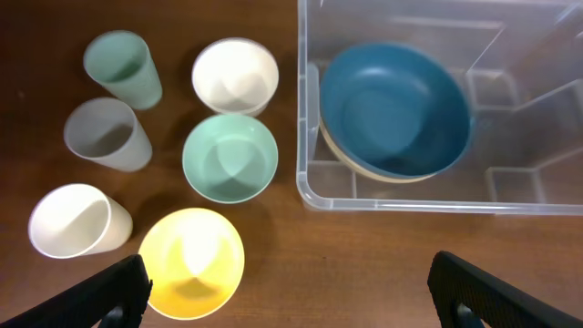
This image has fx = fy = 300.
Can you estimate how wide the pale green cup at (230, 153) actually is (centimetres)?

11.9 cm

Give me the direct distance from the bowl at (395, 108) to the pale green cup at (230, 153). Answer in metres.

0.250 m

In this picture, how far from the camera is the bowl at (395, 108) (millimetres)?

434 mm

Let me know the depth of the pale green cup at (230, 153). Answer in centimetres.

42.0 cm

